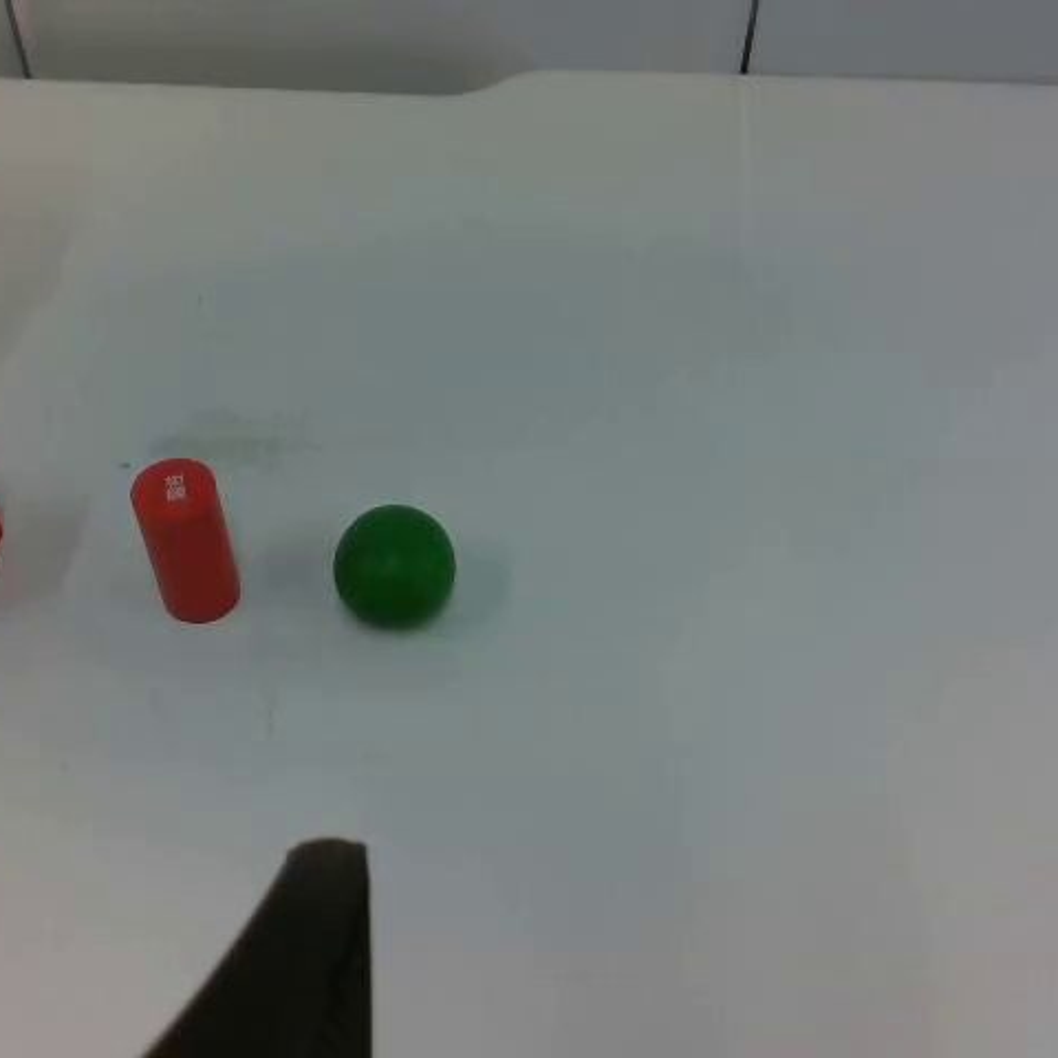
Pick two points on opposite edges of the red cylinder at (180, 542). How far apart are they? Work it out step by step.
Real span ≈ 2.7 cm
Opposite edges: (149, 550), (226, 531)
Span in pixels = √((226 − 149)² + (550 − 531)²) = 79 px
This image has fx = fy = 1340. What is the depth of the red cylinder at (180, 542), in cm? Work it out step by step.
Distance from the camera = focal length × real span / span in pixels = 1340 × 2.7 / 79 = 45.8 cm
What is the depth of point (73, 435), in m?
0.552
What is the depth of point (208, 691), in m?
0.468
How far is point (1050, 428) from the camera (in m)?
0.543
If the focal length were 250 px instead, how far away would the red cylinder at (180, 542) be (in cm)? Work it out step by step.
Distance from the camera = focal length × real span / span in pixels = 250 × 2.7 / 79 = 8.5 cm
